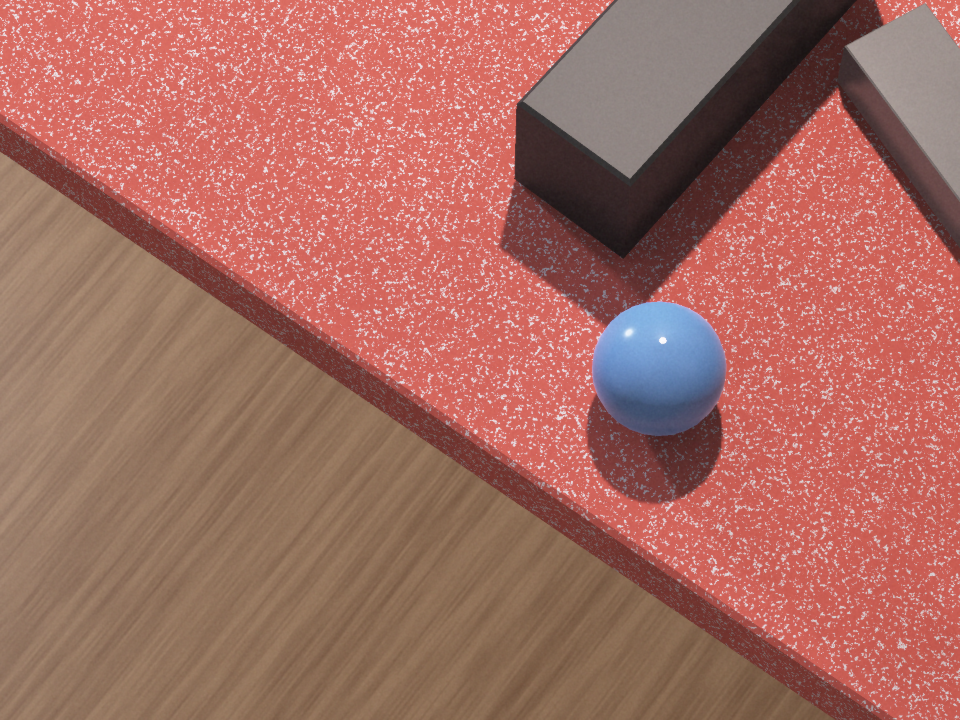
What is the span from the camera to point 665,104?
3.415ft

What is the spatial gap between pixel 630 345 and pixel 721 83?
0.09 meters

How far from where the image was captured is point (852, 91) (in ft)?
3.60

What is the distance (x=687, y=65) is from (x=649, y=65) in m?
0.01

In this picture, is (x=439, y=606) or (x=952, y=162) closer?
(x=952, y=162)

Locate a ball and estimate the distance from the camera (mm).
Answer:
(659, 368), 1018 mm

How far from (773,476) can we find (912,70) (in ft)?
0.48

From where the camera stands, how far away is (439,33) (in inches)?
43.86

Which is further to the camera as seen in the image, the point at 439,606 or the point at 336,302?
the point at 439,606

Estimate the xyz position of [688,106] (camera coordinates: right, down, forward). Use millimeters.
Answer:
(67, -81, 1040)

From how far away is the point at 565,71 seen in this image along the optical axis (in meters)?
1.05

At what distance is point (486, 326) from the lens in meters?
1.07

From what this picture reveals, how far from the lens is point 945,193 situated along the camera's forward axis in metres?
1.07

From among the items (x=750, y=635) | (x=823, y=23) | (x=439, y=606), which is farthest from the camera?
(x=439, y=606)

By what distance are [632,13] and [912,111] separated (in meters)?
0.10

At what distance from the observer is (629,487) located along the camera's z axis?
1.04m

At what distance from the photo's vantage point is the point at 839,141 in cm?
109.7

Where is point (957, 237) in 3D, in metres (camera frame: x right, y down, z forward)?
(0.158, -0.040, 1.078)
